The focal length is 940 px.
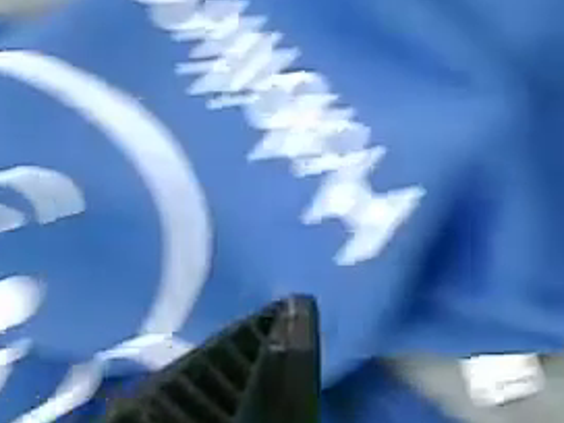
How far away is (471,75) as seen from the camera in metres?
0.220

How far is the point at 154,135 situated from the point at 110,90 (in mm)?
16

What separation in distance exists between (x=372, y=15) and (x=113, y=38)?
65mm

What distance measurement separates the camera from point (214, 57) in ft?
0.766

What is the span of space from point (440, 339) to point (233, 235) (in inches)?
2.35

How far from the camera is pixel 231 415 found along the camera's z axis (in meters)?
0.107

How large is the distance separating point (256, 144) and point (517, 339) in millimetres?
83

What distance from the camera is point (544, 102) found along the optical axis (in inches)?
8.84

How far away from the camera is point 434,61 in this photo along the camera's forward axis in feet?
0.728

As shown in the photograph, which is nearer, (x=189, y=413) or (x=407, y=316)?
(x=189, y=413)

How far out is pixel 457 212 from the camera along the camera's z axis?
0.757 ft

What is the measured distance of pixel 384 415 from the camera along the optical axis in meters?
0.253

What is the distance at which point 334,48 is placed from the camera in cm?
22.7

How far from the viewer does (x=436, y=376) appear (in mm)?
252

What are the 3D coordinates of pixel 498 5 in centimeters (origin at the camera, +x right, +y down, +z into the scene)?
(5.2, -4.9, 22.0)

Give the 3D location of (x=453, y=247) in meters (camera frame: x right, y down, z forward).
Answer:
(0.043, 0.009, 0.235)

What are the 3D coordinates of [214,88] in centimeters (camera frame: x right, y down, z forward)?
(-1.7, -3.1, 23.5)

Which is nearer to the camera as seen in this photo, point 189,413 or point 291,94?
point 189,413

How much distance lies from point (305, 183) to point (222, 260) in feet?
0.099

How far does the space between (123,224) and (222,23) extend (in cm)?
5.8
